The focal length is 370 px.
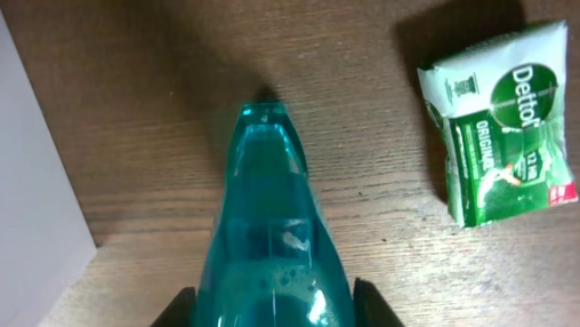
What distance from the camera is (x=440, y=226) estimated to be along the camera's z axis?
0.742ft

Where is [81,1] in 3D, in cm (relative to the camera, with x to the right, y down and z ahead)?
(-10.3, -8.0, 17.6)

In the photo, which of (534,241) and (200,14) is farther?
(534,241)

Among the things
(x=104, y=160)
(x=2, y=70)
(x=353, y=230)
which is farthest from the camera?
(x=353, y=230)

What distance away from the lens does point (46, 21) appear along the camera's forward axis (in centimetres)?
17.8

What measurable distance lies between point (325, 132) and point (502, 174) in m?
0.086

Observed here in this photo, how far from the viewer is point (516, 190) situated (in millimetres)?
185

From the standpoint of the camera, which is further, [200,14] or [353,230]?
[353,230]

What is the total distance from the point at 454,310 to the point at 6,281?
25.4cm

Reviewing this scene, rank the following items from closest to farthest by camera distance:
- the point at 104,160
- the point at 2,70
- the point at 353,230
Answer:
the point at 2,70, the point at 104,160, the point at 353,230

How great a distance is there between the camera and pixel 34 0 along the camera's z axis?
17.5cm

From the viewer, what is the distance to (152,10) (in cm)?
17.9

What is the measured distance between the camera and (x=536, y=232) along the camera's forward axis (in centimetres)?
23.0

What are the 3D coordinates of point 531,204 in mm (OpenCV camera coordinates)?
(117, 20, 190)

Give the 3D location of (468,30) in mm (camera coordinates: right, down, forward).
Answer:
(86, -64, 188)

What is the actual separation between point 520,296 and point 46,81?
311 millimetres

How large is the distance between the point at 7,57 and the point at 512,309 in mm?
327

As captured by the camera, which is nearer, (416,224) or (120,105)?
(120,105)

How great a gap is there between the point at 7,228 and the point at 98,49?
9.7cm

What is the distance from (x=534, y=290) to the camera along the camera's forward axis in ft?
0.803

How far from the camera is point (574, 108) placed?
0.668 ft

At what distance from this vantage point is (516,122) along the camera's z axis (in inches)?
6.74

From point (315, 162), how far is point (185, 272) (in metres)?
0.110
